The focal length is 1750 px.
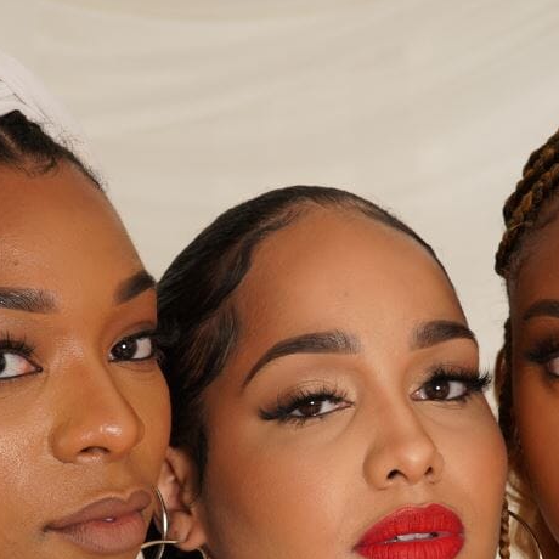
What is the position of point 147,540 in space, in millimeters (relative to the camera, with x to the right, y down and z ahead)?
(-232, 458, 3053)

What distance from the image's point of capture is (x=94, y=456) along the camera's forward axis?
2.63m

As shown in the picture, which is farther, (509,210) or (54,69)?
(54,69)

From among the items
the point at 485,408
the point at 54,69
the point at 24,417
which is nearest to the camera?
the point at 24,417

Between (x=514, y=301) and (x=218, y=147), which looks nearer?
(x=514, y=301)

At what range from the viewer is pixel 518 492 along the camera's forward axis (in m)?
3.72

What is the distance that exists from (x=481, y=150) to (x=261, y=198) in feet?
8.70

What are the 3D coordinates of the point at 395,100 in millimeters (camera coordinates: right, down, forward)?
(375, -578, 5715)

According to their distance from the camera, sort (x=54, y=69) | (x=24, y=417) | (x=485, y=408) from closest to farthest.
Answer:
1. (x=24, y=417)
2. (x=485, y=408)
3. (x=54, y=69)

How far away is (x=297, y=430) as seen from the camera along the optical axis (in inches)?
114

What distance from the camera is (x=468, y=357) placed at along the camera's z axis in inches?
118

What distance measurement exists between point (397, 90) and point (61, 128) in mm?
2886

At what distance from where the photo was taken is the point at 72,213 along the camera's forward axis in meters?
2.74

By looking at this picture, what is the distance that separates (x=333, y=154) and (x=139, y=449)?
3049 mm

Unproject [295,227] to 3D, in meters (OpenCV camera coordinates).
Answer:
(0.03, -0.09, 3.04)

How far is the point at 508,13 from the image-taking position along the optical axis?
5771mm

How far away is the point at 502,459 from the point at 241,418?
458mm

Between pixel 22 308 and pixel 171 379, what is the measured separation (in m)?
0.53

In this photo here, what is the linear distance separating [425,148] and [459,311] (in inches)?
106

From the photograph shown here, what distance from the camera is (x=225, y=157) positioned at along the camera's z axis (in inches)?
217

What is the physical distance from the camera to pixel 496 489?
9.74 feet

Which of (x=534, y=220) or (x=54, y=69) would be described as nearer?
(x=534, y=220)

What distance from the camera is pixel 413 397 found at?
2.95 meters
